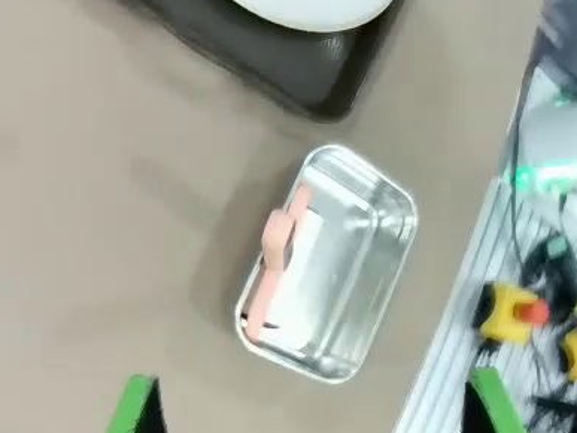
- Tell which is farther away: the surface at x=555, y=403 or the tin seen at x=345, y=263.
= surface at x=555, y=403
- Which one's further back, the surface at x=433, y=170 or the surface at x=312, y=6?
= surface at x=433, y=170
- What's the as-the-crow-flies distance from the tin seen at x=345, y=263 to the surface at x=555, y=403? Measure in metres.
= 0.509
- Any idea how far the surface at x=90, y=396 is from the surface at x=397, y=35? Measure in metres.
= 0.464
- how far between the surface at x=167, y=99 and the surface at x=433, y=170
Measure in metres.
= 0.289
